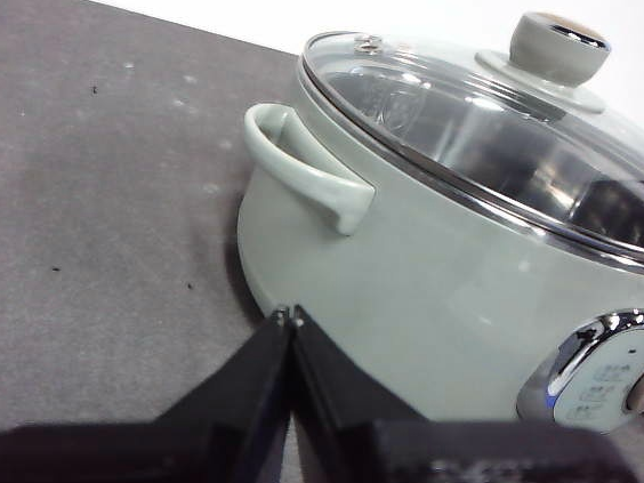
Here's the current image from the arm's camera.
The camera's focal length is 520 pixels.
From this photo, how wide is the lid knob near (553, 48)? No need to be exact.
approx. 31mm
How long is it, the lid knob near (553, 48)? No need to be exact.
approx. 44mm
